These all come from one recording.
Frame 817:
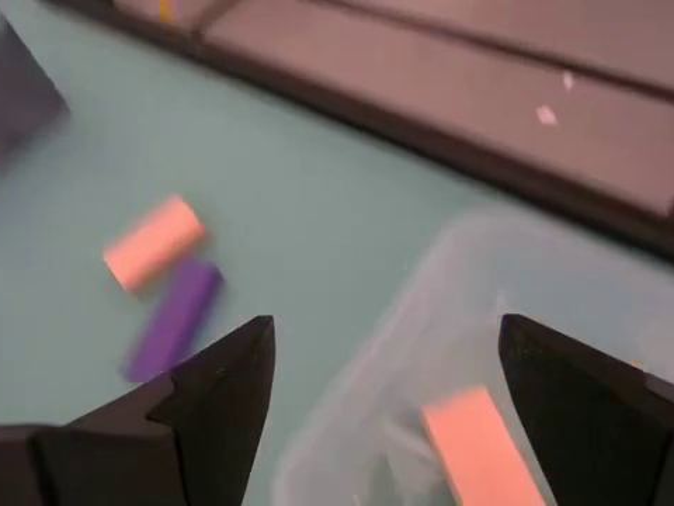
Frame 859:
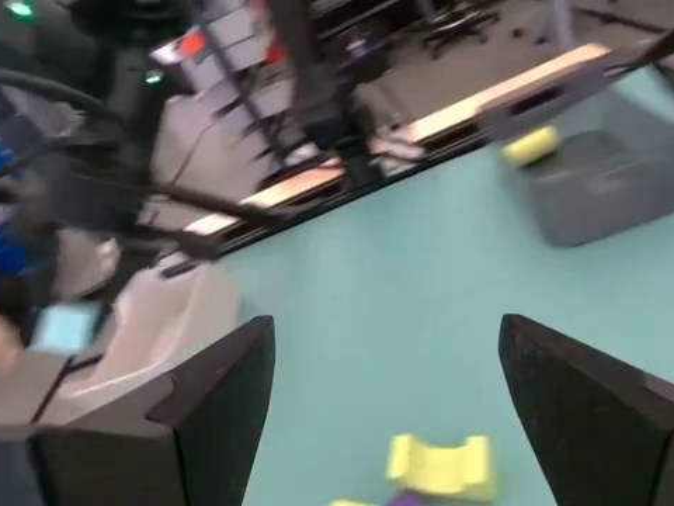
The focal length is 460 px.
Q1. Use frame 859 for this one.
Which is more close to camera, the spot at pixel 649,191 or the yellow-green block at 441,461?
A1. the yellow-green block at 441,461

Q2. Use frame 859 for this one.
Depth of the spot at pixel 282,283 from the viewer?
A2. 55.7 cm

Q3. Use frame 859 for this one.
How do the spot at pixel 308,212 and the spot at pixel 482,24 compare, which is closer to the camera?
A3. the spot at pixel 308,212

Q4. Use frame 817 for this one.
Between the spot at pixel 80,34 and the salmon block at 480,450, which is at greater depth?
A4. the spot at pixel 80,34

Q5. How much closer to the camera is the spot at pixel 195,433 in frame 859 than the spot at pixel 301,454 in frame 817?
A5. 15.5 cm

